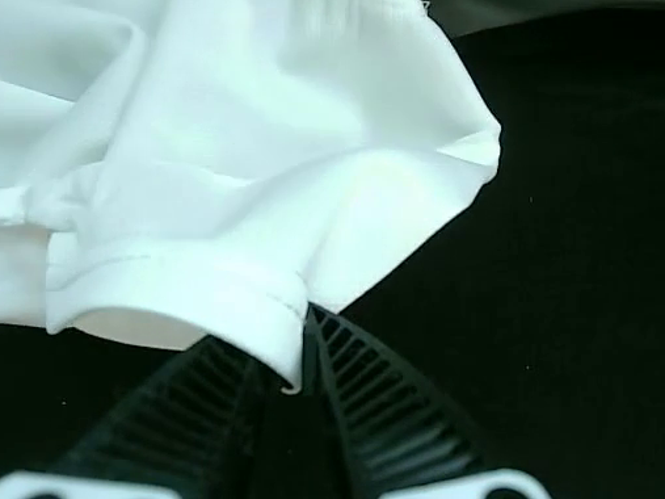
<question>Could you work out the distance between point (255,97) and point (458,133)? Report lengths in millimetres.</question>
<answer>Approx. 59 millimeters.</answer>
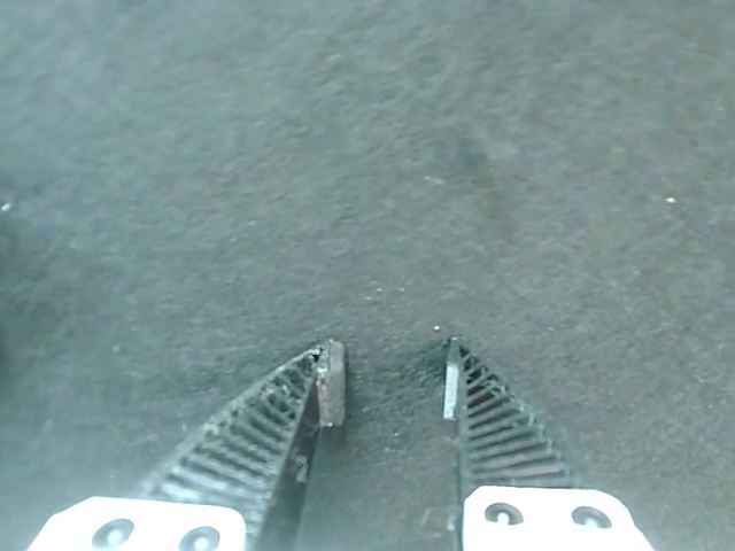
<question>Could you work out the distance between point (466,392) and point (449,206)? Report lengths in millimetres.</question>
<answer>Approx. 59 millimeters.</answer>
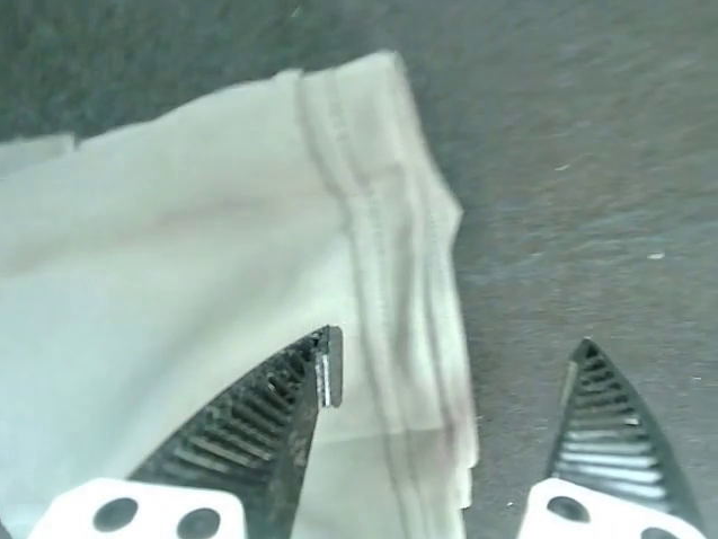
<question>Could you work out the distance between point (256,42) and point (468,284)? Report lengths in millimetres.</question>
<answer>Approx. 88 millimeters.</answer>
